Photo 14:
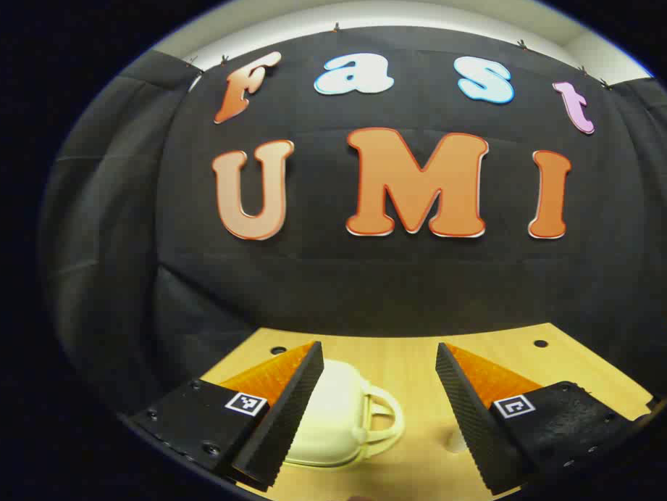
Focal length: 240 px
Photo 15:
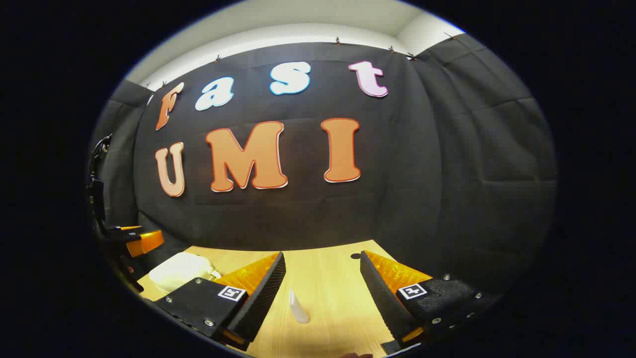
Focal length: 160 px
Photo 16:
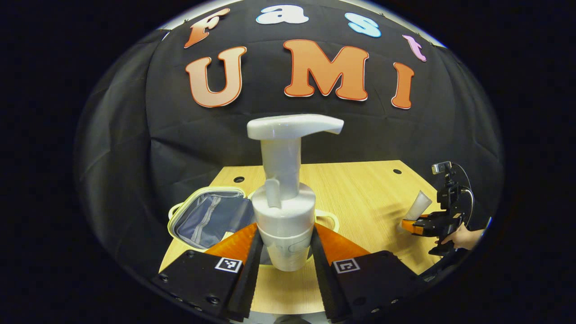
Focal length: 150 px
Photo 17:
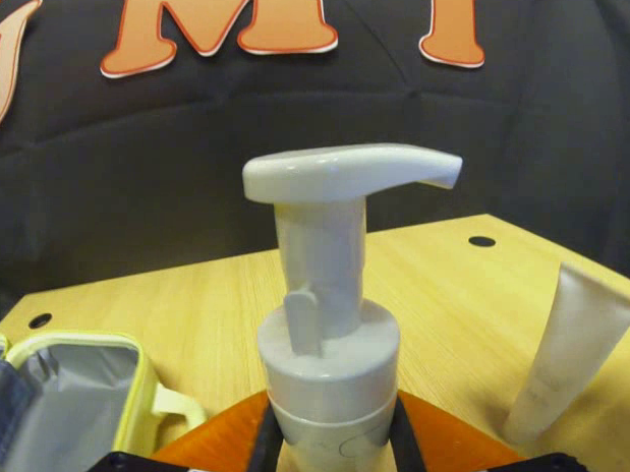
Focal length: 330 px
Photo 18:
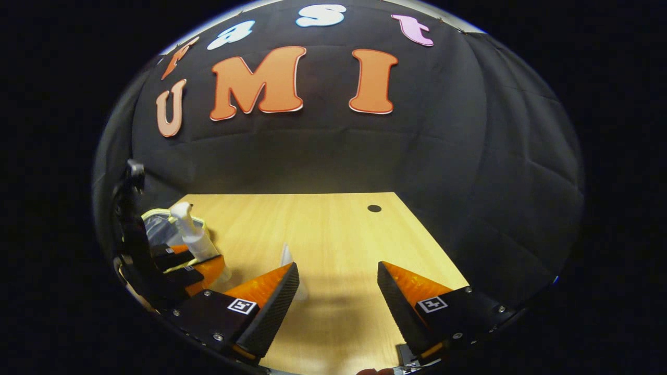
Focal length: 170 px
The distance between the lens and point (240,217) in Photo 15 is 26.7in.
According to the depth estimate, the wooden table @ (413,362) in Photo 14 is 22.5in from the camera.
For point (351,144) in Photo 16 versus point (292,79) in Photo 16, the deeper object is point (351,144) in Photo 16.
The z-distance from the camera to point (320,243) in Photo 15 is 30.4in.
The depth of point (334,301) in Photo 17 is 3.6in.
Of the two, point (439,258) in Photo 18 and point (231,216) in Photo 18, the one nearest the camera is point (439,258) in Photo 18.
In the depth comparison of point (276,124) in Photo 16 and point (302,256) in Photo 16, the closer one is point (276,124) in Photo 16.
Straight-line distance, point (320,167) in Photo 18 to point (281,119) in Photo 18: 10.5in.
